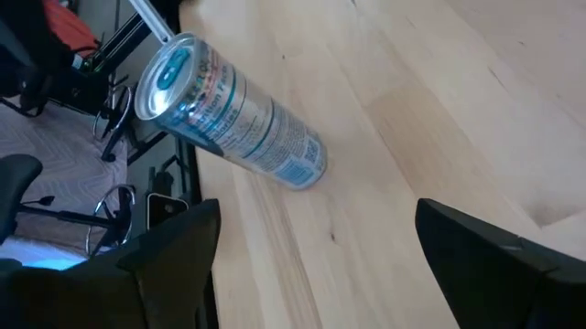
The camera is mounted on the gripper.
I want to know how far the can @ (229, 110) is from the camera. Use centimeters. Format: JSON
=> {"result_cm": 16.1}
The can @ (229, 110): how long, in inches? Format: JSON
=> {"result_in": 5.4}
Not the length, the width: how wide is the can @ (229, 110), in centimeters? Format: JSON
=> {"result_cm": 4.9}
